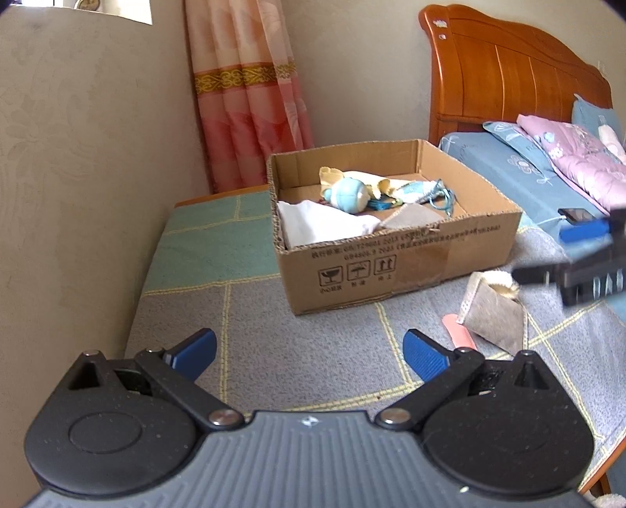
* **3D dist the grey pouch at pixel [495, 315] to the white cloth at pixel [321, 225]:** 21.3 centimeters
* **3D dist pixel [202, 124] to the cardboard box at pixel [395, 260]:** 73.7 centimeters
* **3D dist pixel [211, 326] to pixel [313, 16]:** 122.2 centimeters
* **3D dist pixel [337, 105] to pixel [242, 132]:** 57.2 centimeters
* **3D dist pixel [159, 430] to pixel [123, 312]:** 29.1 centimeters
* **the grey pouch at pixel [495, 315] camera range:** 21.4 centimeters
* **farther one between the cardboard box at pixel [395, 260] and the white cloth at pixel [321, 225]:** the white cloth
